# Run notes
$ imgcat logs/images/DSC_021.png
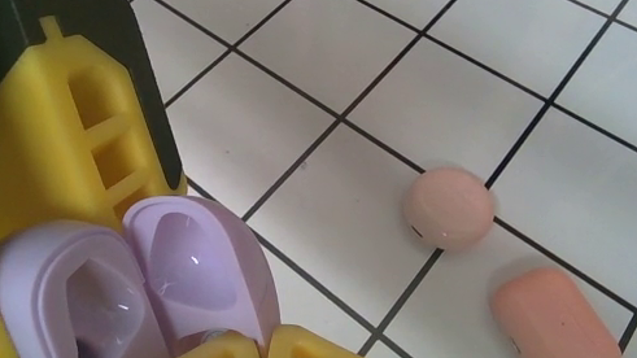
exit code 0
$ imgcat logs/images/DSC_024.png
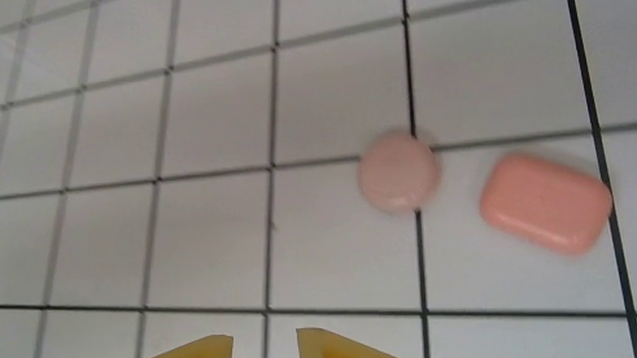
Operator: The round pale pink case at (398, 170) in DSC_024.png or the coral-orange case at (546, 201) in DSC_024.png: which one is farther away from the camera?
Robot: The round pale pink case
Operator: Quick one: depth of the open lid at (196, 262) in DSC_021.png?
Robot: 8.6 cm
